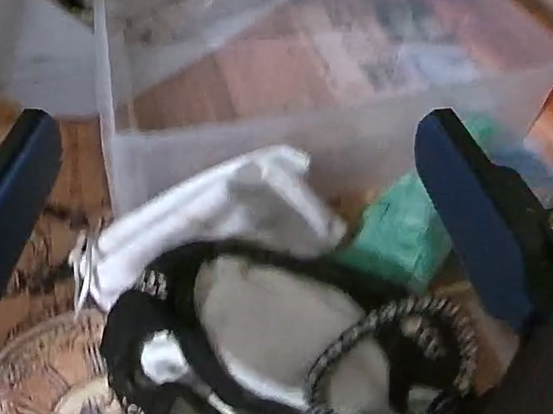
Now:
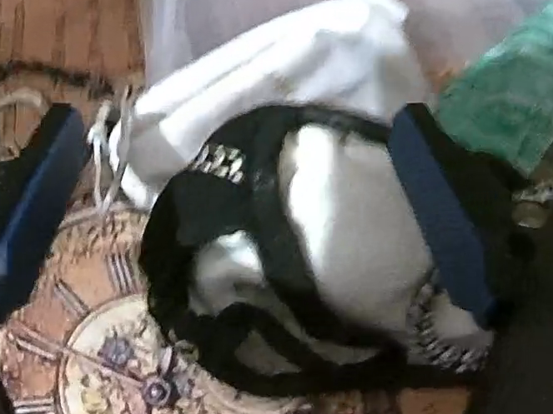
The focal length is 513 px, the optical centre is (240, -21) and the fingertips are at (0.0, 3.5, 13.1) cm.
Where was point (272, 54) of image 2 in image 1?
[197, 202]
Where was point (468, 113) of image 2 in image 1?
[382, 230]
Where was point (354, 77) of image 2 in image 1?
[265, 215]
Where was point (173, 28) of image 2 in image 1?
[125, 177]
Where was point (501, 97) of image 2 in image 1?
[403, 220]
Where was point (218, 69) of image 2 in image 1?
[158, 212]
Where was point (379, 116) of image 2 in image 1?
[279, 246]
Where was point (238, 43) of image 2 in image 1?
[173, 192]
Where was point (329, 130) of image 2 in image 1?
[237, 258]
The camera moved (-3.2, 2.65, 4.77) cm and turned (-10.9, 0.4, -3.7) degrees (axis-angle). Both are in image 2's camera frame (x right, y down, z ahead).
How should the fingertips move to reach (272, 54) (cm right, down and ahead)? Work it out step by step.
Match in image 1: (197, 202)
Lens distortion: noticeable, but triangulation still works here
Without the rotation = (197, 202) rotated by (10.9, -0.4, 3.7) degrees = (186, 91)
Disparity in x = 186 − 272 = -86 px
Pixels from centre = 186 − 240 = -54 px
Depth = (focal length × move right − pixels from centre × move ahead) / disparity = (513 × (-3.2) − (-54) × 4.77) / (-86) = (-1641.6 − (-257.58)) / (-86) = -1384.02 / (-86) = 16.1 cm
Right of the camera = (x − centre x) × depth / focal length = (272 − 240) × 16.1 / 513 = 1.0 cm
Down from the camera = (y − centre y) × depth / focal length = (54 − (-21)) × 16.1 / 513 = 2.4 cm
From the fingertips = (right, down, depth) − fingertips = (1.0, 2.4, 16.1) − (0.0, 3.5, 13.1) = (1.0, -1.1, 3.0) cm
Is that point where the fingertips would close? no
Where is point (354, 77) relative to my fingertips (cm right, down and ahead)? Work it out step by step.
Match in image 1: (265, 215)
Lens distortion: noticeable, but triangulation still works here
Without the rotation = (265, 215) rotated by (10.9, -0.4, 3.7) degrees = (249, 106)
Disparity in x = 249 − 354 = -105 px
Pixels from centre = 249 − 240 = 9 px
Depth = (focal length × move right − pixels from centre × move ahead) / disparity = (513 × (-3.2) − 9 × 4.77) / (-105) = (-1641.6 − 42.93) / (-105) = -1684.53 / (-105) = 16.0 cm
Right of the camera ≈ 3.7 cm
Down from the camera ≈ 3.2 cm
From the fingertips = (right, down, depth) − fingertips = (3.7, 3.2, 16.0) − (0.0, 3.5, 13.1) = (3.7, -0.3, 2.9) cm
Is that point where the fingertips would close? no
